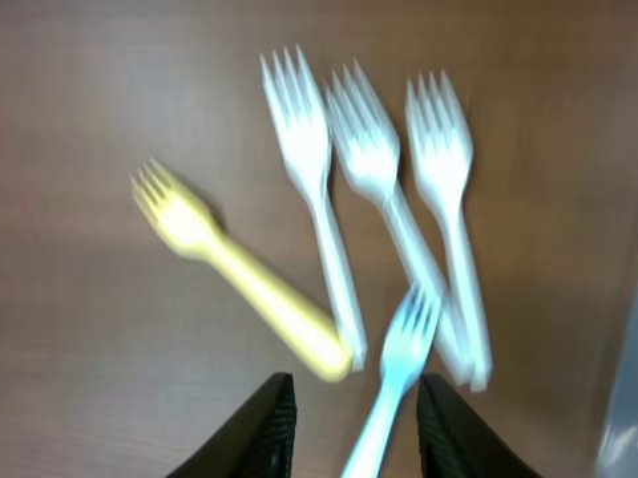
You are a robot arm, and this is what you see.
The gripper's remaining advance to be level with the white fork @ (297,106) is 17.2cm.
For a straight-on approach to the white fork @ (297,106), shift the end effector 3.4cm to the left and 3.4cm up.
